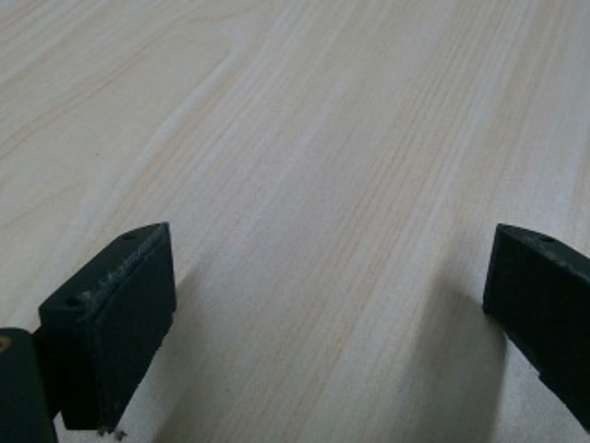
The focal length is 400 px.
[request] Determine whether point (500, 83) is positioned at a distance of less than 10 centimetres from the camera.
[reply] no
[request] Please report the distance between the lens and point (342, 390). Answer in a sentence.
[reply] The picture puts point (342, 390) at a depth of 9.5 centimetres.
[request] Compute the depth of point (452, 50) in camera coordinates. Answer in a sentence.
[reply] Along the camera's viewing axis, point (452, 50) is 15.1 centimetres out.
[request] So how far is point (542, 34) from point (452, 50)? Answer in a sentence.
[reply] A straight line from point (542, 34) to point (452, 50) would be 3.9 centimetres long.
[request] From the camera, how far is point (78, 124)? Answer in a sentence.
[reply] Point (78, 124) lies at roughly 13.1 centimetres from the camera.
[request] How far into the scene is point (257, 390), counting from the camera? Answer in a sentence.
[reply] As far as I can tell, point (257, 390) is 9.5 centimetres from the camera.
